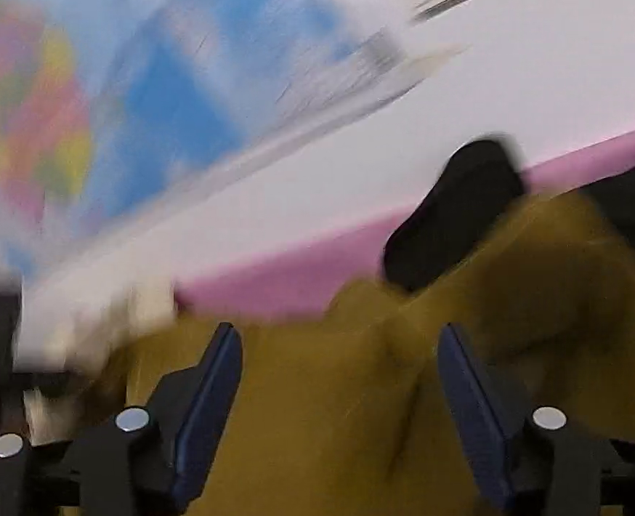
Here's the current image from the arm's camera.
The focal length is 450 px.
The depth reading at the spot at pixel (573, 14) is 23.8 cm.
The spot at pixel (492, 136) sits 32.4 cm from the camera.
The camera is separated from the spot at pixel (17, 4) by 34.0 cm.
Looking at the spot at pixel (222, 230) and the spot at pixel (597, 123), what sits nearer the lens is the spot at pixel (597, 123).
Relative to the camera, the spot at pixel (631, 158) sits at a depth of 27.2 cm.
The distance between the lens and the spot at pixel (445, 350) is 10.6 cm.
